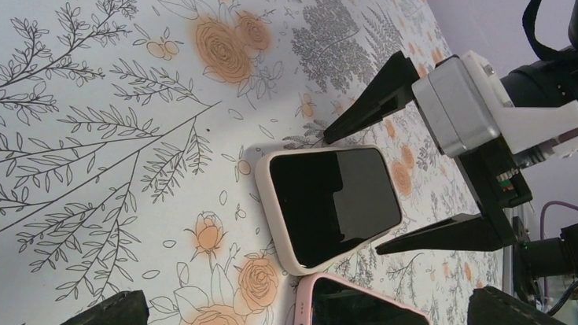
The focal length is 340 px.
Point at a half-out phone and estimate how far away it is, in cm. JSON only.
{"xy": [326, 192], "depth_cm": 23.3}
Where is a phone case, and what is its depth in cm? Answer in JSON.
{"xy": [306, 286], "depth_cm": 19.4}
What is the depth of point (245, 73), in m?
0.22
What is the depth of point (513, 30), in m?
0.69
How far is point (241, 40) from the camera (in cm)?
23.1
